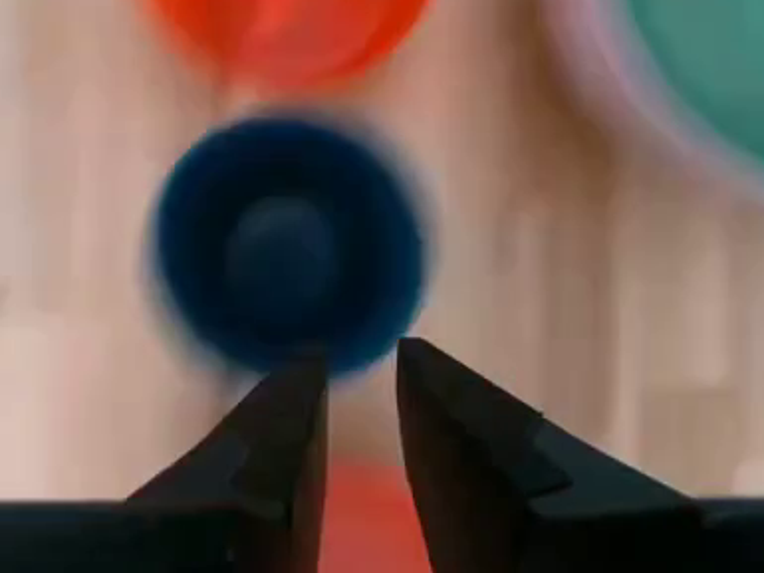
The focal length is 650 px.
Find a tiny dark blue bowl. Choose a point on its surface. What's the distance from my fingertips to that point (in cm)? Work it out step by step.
Where the fingertips would meet: pixel (366, 371), depth: about 11.0 cm
Tiny dark blue bowl: pixel (286, 248), depth: about 27.6 cm
Forward = object depth - fingertip depth = 27.6 - 11.0 = 16.6 cm
Right of the fingertips: about -1.9 cm
Down from the fingertips: about -2.3 cm
Distance = sqrt(forward^2 + right^2 + down^2) = sqrt(16.6^2 + (-1.9)^2 + (-2.3)^2) = 16.9 cm
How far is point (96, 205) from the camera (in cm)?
27.5
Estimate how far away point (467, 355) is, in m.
0.283
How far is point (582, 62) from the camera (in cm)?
23.8
